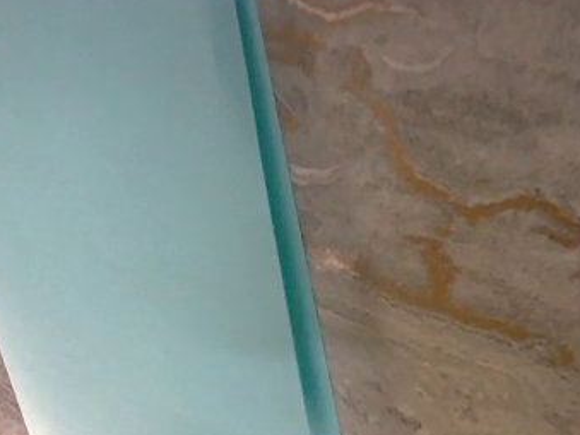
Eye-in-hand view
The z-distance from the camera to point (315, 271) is 10.0 cm.
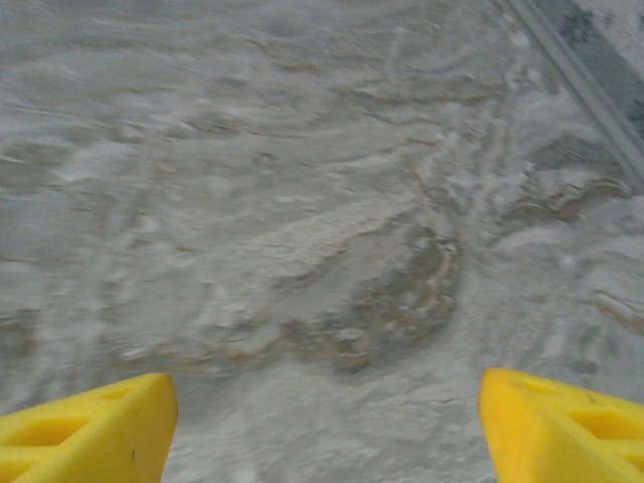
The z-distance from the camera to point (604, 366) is 20.9 cm.
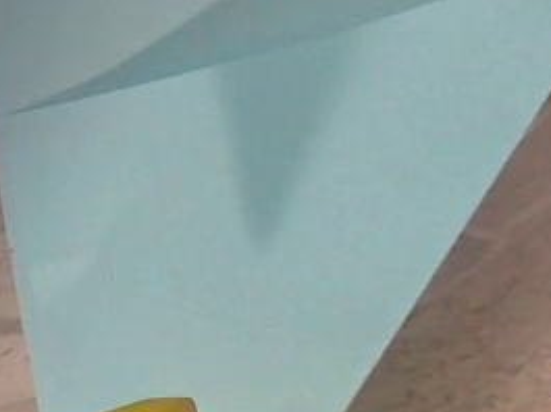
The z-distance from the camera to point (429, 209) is 9.7 cm.
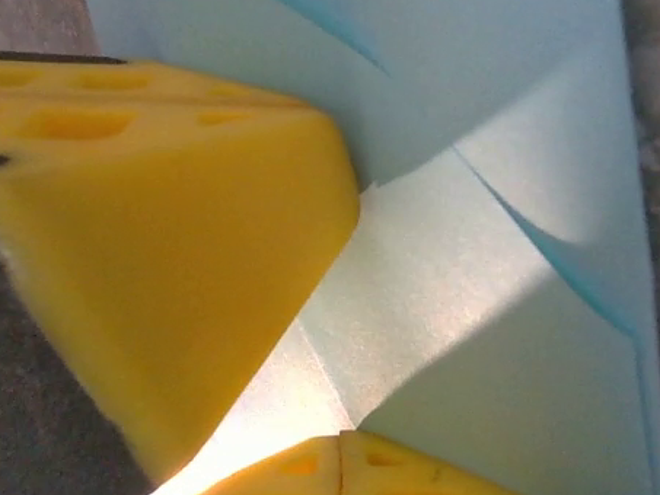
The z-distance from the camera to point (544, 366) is 6.0 cm.
